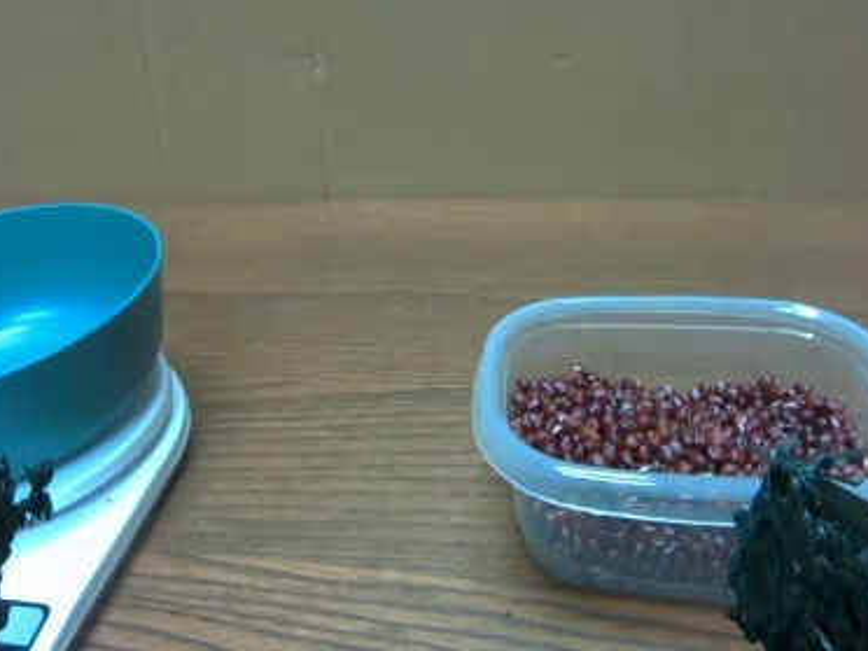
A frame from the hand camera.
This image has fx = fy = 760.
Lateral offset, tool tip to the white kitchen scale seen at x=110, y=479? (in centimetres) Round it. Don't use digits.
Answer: Twelve centimetres left
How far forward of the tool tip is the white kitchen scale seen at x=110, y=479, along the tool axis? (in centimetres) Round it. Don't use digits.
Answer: Eighteen centimetres
